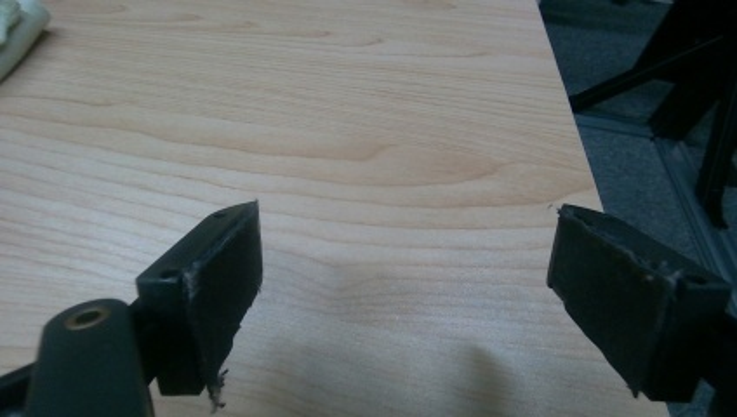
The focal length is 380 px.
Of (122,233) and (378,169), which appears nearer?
(122,233)

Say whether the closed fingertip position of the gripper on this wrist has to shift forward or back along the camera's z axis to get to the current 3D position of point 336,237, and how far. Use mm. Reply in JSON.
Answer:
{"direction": "forward", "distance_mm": 29}

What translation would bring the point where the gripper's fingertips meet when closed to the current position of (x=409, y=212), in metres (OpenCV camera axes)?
(0.008, -0.005, 0.038)

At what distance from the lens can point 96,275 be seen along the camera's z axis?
0.12m

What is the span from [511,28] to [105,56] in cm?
25.2

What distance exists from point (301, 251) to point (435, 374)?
0.199 ft

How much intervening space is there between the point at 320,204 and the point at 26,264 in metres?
0.10

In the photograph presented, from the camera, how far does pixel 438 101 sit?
0.654 ft

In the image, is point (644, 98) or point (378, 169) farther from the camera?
point (644, 98)

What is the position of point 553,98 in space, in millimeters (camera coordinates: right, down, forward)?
(103, -61, 208)

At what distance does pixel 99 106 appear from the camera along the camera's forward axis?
0.592 feet

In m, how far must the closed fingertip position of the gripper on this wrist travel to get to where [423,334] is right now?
0.04

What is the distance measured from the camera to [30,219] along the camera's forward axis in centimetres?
13.7

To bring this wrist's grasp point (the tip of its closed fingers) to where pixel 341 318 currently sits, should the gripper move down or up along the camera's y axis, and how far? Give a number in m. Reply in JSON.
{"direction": "down", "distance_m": 0.029}

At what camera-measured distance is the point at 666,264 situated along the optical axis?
0.217 ft

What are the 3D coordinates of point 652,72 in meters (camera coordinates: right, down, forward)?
(0.729, -0.348, 0.959)

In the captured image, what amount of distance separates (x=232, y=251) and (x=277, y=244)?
5.8cm

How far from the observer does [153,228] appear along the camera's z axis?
138 millimetres

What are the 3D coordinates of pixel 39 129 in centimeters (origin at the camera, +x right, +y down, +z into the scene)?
(-14.7, -3.5, 16.7)

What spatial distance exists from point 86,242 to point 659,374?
166 mm

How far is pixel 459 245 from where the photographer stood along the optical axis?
142 millimetres

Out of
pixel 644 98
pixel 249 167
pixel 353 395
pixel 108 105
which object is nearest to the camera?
pixel 353 395

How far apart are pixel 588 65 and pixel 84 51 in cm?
141.6

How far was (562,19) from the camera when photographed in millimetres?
1460

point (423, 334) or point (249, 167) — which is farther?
point (249, 167)

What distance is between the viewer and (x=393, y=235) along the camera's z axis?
143 mm

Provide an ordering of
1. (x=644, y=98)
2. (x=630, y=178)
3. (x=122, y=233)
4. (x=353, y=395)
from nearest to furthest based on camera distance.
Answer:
(x=353, y=395) → (x=122, y=233) → (x=630, y=178) → (x=644, y=98)
